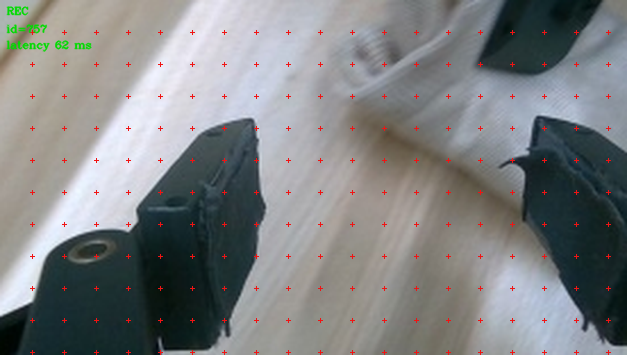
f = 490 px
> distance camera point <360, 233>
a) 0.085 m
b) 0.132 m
b
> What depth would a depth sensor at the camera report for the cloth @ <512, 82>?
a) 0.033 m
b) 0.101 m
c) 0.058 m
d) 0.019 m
b
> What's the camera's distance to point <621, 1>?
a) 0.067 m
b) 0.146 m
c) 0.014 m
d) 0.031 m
b
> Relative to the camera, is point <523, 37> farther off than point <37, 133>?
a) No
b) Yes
a
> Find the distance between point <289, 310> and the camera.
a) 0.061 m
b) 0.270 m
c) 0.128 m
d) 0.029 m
c
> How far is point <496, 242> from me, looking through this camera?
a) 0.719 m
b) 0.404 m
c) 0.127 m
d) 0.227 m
c
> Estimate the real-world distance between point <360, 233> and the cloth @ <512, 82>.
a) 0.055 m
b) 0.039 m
a
